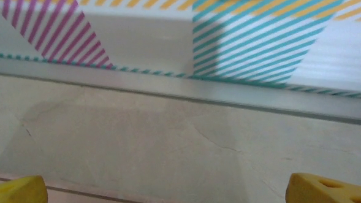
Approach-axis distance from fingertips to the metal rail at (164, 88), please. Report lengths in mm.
around 149 millimetres

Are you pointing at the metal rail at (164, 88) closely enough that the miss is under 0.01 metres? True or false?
false

